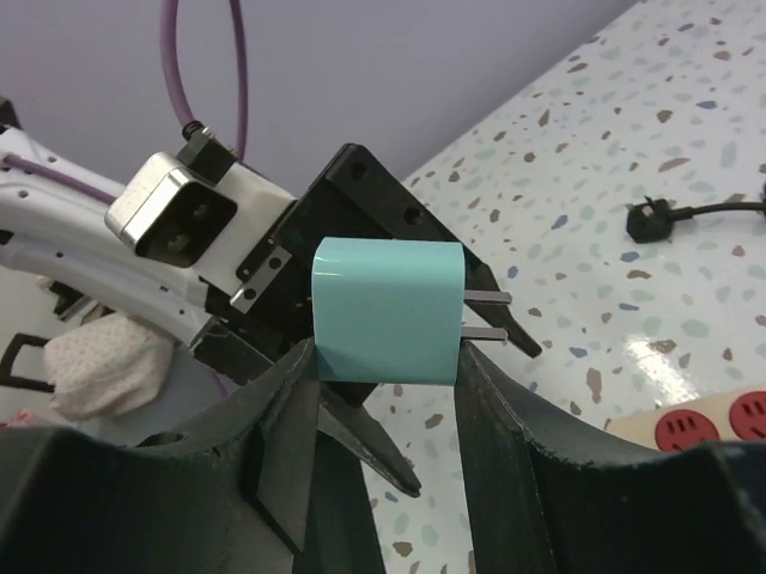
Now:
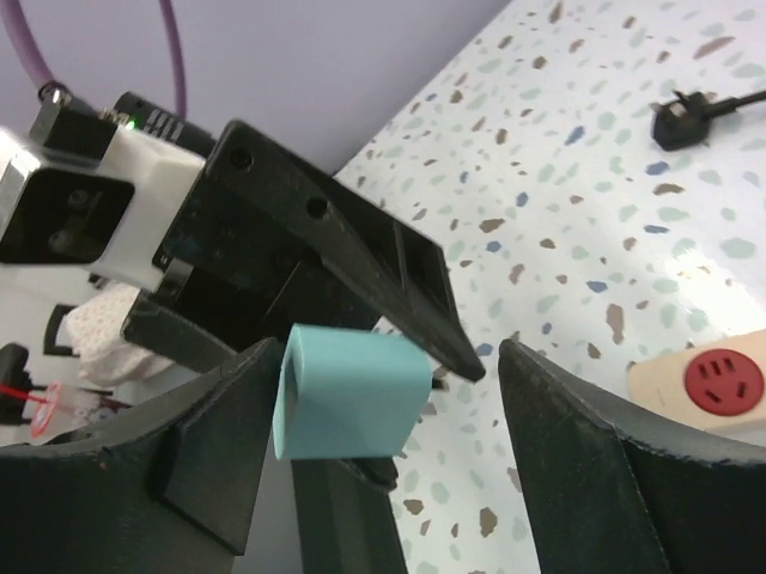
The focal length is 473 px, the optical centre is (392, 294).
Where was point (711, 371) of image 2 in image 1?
[677, 427]
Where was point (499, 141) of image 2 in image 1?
[493, 220]
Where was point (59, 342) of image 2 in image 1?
[15, 373]
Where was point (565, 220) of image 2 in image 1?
[551, 293]
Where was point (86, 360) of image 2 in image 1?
[61, 391]
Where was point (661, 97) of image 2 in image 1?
[633, 199]
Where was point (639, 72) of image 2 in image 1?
[614, 176]
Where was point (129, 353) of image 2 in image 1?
[107, 386]
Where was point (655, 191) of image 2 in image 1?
[628, 276]
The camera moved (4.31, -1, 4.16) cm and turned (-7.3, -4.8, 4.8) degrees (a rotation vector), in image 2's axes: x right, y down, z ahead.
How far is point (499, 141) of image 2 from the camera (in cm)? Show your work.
Match in image 1: (493, 220)
Lens distortion: small
Corrected for the turn = (493, 220) rotated by (7.3, 4.8, -4.8) degrees = (529, 144)
Shift in x = 529 − 499 = 30 px
Pixels from centre = 529 − 392 = 137 px
Depth = (focal length × move right − pixels from centre × move ahead) / shift = (473 × 4.31 − 137 × 4.16) / 30 = (2038.63 − 569.92) / 30 = 1468.71 / 30 = 49.0 cm
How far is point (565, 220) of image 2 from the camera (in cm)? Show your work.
Match in image 1: (551, 293)
Lens distortion: small
Corrected for the turn = (551, 293) rotated by (7.3, 4.8, -4.8) degrees = (595, 216)
Shift in x = 595 − 565 = 30 px
Pixels from centre = 595 − 392 = 203 px
Depth = (focal length × move right − pixels from centre × move ahead) / shift = (473 × 4.31 − 203 × 4.16) / 30 = (2038.63 − 844.48) / 30 = 1194.15 / 30 = 39.8 cm
